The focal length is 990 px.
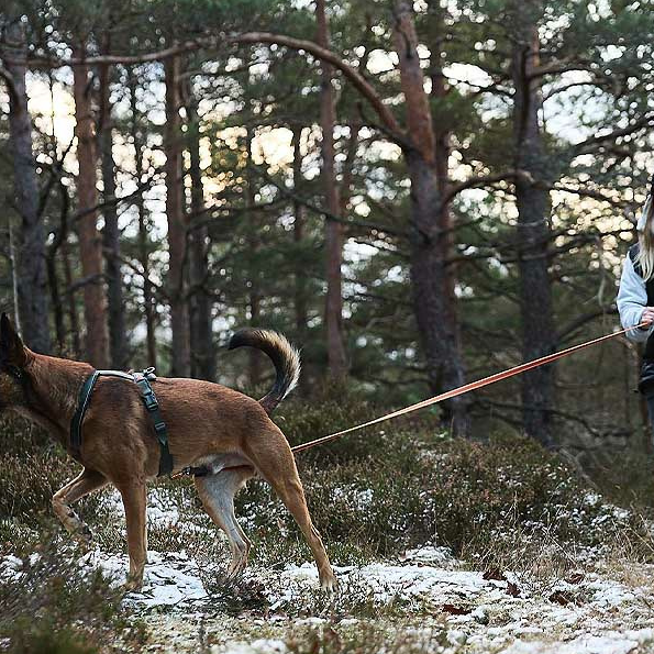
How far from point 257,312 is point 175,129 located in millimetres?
9053

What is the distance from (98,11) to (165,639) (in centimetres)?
861

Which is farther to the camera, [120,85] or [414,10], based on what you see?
[120,85]

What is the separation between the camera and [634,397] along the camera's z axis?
2688 centimetres

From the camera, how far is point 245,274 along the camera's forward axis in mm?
23660

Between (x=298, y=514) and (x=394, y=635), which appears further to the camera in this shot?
(x=298, y=514)

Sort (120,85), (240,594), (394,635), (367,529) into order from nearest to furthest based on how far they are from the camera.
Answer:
(394,635), (240,594), (367,529), (120,85)

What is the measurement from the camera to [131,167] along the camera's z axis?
26.4 metres

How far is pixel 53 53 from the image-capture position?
40.2 ft

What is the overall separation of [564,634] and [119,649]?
2194mm

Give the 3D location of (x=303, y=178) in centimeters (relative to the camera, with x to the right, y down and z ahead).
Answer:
(-54, -352, 2353)

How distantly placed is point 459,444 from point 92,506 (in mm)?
4436

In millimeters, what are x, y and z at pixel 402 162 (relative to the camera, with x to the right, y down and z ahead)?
(1721, -3733, 22349)

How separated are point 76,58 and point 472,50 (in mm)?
7050

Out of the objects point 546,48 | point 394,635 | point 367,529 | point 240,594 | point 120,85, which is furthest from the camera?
point 120,85

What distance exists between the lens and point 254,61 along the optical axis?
18.6 m

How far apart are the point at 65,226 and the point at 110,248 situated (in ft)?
28.2

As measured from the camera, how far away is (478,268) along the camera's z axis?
1787 cm

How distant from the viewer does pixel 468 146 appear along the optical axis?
65.4 ft

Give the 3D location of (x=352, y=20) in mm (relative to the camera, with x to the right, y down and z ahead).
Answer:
(477, -5728, 18531)

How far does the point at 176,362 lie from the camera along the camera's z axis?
63.0ft

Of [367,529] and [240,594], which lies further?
[367,529]

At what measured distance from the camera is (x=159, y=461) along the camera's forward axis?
5.86 metres
